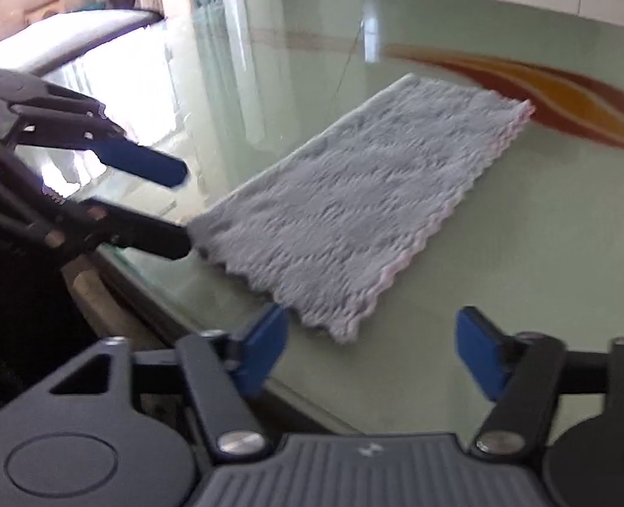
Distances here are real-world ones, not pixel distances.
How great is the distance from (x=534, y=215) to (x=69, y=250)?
0.230m

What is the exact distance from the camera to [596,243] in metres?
0.191

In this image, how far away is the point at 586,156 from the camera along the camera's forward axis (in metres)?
0.244

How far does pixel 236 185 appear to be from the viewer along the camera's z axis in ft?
0.884

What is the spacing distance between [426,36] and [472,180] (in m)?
0.298

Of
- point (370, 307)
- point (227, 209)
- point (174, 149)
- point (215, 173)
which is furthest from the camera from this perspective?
point (174, 149)

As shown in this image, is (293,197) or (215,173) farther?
(215,173)

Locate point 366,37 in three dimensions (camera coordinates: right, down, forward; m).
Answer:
(0.057, -0.247, 0.460)

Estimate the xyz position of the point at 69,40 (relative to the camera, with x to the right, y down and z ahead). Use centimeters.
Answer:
(-70.3, -56.3, 99.9)

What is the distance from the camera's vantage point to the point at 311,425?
0.156 m

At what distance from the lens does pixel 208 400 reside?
72 mm

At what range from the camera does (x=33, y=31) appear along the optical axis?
4.403 feet

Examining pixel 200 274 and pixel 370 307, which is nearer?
pixel 370 307

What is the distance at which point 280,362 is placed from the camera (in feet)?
0.572

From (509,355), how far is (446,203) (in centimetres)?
14.8

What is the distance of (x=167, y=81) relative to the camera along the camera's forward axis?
44.0 cm

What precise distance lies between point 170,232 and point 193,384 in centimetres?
14.2

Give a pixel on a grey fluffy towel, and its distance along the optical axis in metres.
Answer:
(368, 194), 0.229 metres

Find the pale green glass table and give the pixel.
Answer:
(607, 229)

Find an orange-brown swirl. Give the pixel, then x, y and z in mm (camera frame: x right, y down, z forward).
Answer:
(547, 87), at (202, -143, 324)
